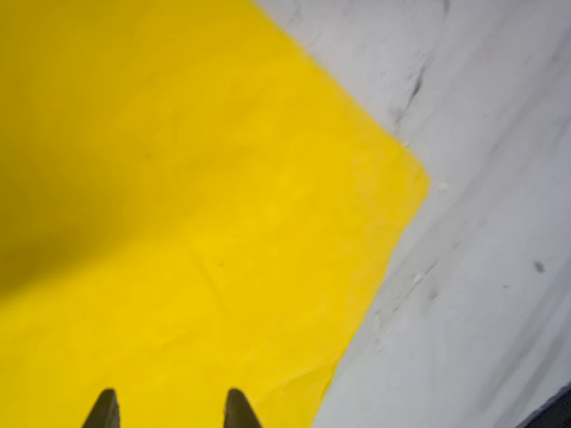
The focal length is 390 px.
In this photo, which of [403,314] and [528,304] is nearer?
[403,314]

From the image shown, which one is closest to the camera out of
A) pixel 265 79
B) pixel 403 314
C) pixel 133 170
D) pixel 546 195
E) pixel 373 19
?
pixel 133 170

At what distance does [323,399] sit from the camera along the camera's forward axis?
21.2 centimetres

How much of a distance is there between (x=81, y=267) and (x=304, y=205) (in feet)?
0.315

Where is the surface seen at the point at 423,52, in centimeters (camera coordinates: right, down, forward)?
(6.1, -7.2, 20.6)

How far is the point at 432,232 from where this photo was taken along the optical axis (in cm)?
23.5

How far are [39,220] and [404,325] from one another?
194mm

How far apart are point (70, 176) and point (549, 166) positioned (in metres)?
0.278

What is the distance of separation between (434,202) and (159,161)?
0.153 m

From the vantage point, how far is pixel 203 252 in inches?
5.99

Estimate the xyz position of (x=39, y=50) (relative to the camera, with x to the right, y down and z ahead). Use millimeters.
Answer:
(-76, -48, 105)

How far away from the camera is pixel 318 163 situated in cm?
17.8

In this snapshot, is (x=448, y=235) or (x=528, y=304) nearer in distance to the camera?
(x=448, y=235)

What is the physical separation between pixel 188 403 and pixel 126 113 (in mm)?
114

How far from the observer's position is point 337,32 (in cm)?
17.4

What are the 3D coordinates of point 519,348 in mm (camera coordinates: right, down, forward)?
(141, 79, 308)

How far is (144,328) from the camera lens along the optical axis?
0.143m

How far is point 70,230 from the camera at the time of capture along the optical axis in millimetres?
120

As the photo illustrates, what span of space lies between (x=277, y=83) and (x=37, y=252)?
10.8 centimetres

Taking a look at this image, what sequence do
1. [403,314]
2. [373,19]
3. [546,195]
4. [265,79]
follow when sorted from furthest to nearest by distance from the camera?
[546,195] > [403,314] > [373,19] > [265,79]

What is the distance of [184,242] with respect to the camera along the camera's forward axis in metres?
0.146

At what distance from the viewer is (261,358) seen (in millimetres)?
181

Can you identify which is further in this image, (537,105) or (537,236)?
(537,236)
